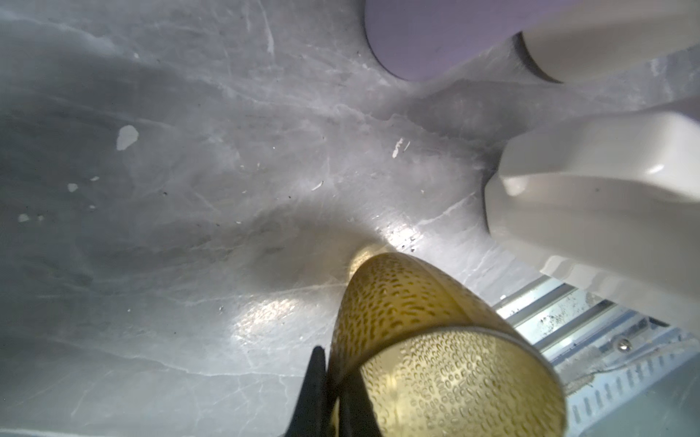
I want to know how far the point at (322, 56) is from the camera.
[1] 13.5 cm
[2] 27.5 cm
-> 1
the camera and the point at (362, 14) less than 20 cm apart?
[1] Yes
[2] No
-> 1
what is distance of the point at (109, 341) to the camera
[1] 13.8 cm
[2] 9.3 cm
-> 1
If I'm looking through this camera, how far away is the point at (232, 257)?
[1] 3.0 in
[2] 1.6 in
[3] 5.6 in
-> 3
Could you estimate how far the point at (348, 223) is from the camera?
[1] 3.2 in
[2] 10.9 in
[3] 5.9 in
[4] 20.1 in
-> 3
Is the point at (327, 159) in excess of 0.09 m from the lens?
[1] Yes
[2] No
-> 1
